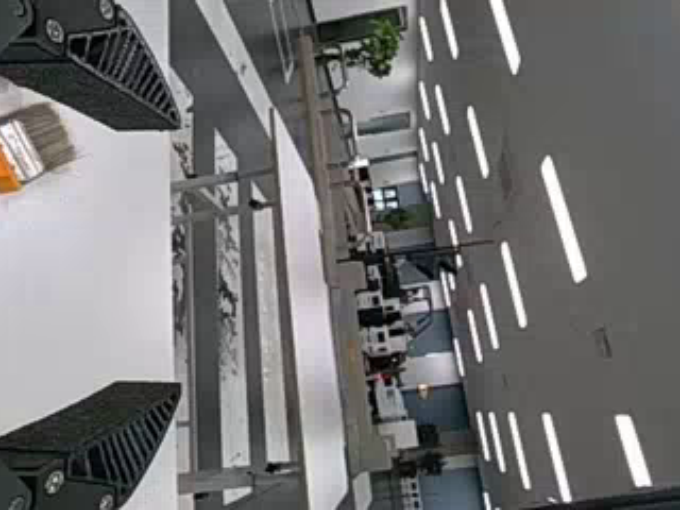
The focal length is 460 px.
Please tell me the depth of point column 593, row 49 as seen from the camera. The camera is 11.0 feet from point column 593, row 49.
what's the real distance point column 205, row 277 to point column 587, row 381 That's roughly 12.7 feet.
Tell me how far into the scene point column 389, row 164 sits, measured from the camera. It's 41.5 feet away.
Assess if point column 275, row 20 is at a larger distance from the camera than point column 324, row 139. Nope.
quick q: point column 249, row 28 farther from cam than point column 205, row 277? Yep.
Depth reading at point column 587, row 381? Roughly 14.6 feet from the viewpoint.
